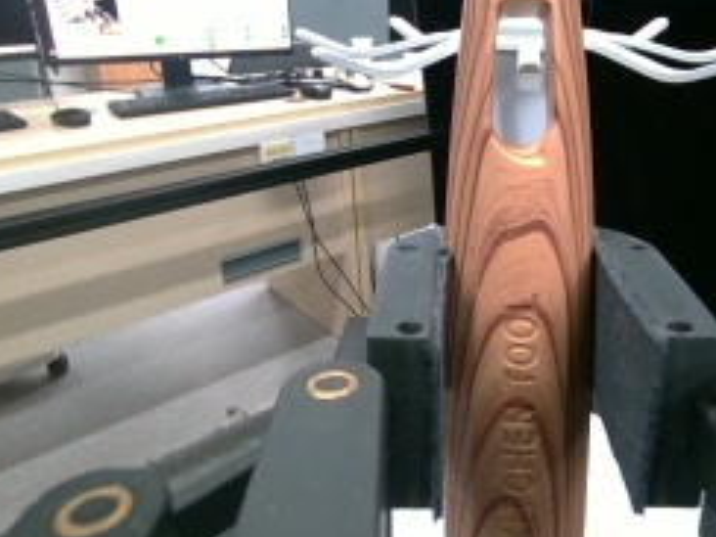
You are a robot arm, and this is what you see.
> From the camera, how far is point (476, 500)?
It's roughly 10.0 cm from the lens.
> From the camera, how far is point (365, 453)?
It's roughly 6.0 cm from the lens.
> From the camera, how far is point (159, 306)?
It's roughly 148.3 cm from the lens.
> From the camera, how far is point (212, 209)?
It's roughly 147.4 cm from the lens.
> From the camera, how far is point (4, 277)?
It's roughly 130.4 cm from the lens.
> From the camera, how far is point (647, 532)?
It's roughly 49.2 cm from the lens.
